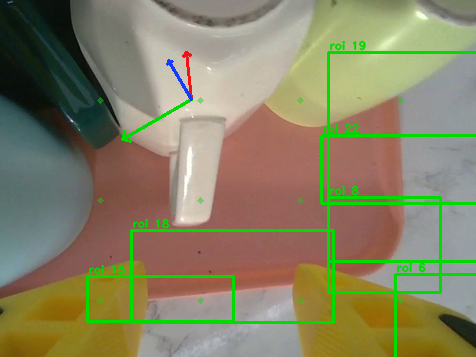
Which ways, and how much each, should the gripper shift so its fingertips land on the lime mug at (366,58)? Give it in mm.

right: 54 mm, up: 54 mm, forward: 59 mm

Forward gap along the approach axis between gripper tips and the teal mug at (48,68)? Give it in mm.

41 mm

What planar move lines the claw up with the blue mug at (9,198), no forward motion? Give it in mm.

left: 59 mm, up: 25 mm

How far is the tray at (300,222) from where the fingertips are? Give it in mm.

112 mm

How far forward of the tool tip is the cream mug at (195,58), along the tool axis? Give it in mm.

14 mm

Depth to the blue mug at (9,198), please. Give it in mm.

87 mm

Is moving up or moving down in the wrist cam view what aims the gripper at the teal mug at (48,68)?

up

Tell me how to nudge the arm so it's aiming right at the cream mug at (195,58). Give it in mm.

left: 7 mm, up: 60 mm

